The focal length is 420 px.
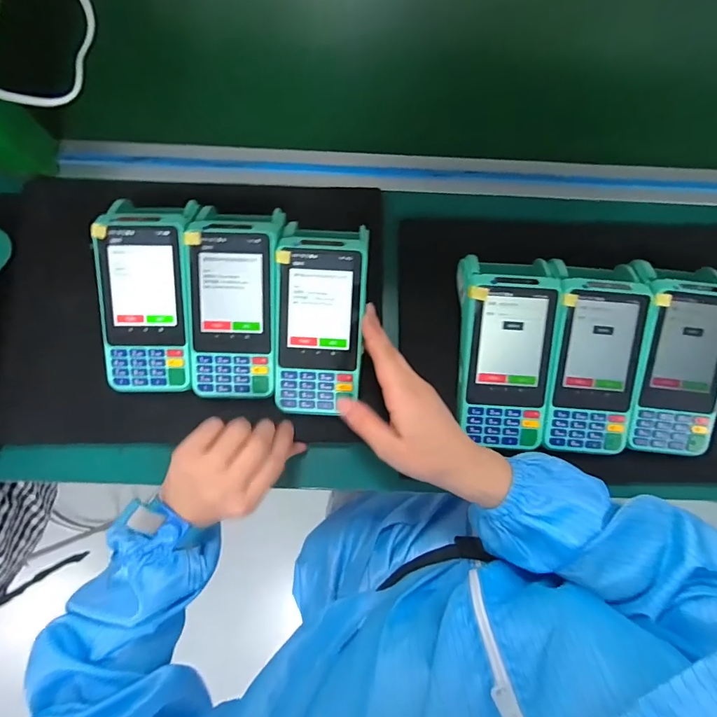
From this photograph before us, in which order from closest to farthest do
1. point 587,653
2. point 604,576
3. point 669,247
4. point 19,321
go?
point 587,653 < point 604,576 < point 19,321 < point 669,247

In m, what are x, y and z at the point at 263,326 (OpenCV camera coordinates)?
(-0.081, -0.027, 0.361)

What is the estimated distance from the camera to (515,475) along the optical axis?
1.103 ft

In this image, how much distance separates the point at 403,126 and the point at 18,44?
0.672 meters

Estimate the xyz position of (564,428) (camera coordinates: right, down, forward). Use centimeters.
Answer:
(17.9, 6.0, 36.6)

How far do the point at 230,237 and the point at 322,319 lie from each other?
0.101 m

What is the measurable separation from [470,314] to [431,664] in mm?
246

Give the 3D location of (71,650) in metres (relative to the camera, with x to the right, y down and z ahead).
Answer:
(-0.216, 0.220, 0.319)

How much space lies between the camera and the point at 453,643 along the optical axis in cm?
25.6

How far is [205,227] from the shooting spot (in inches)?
13.91

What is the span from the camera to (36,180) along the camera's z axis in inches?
16.22

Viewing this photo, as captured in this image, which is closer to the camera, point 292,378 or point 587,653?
point 587,653

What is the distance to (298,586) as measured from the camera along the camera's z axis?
0.523 m

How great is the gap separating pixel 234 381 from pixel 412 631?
9.13 inches

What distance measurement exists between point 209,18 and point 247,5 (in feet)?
0.225

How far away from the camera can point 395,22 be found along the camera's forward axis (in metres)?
0.762

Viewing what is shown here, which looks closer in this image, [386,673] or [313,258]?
[386,673]

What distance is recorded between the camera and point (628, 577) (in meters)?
0.319

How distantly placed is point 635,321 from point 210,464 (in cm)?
36.1

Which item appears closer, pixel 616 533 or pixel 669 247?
pixel 616 533

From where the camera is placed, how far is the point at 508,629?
254mm

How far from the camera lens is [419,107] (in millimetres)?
862

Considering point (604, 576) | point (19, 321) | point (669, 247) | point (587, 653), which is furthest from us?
point (669, 247)
